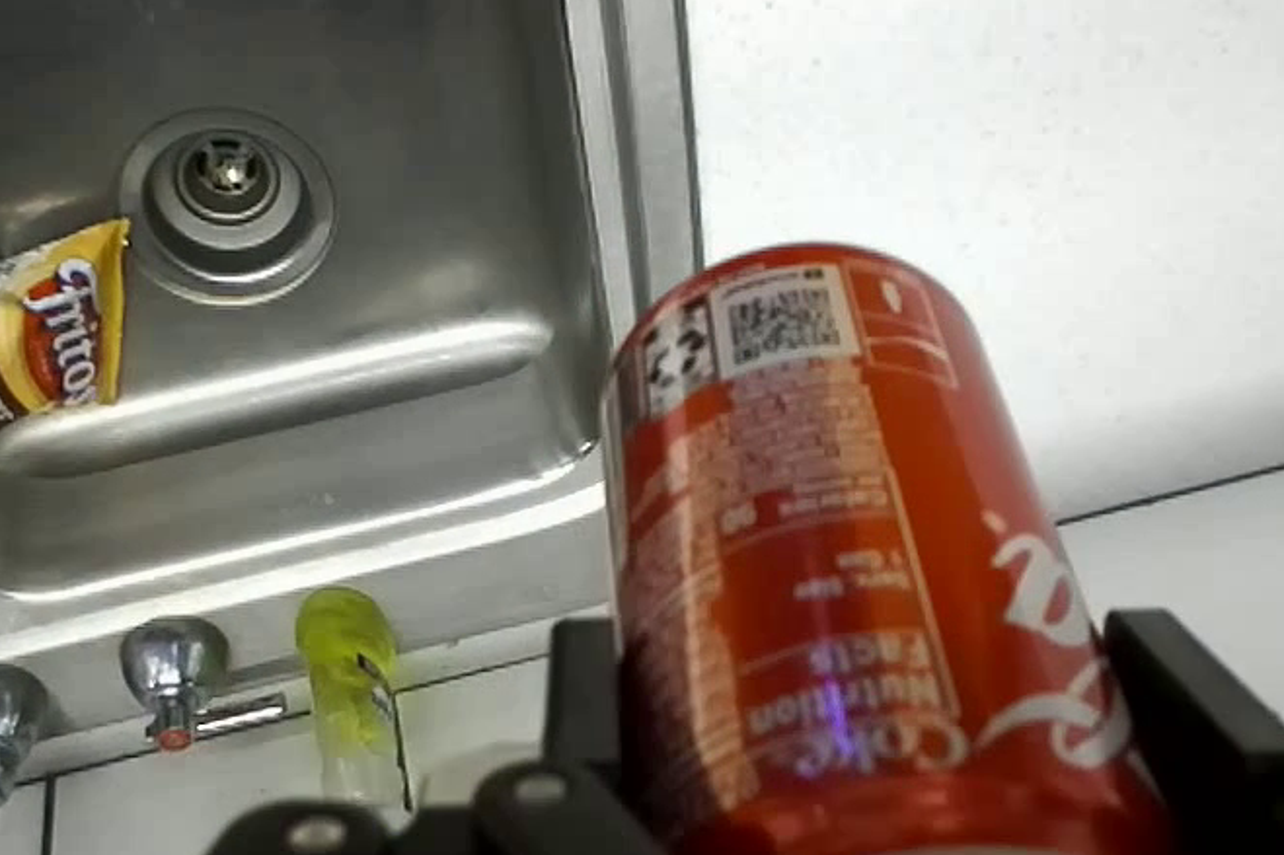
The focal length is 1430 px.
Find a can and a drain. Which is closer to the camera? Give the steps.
Can: pixel (879, 756), depth: about 13.1 cm
Drain: pixel (223, 172), depth: about 73.0 cm
Compare the depths: 13.1 < 73.0
Closer to the camera: can
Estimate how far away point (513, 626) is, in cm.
80.1
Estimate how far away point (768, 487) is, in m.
0.157
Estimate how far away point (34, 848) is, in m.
0.761
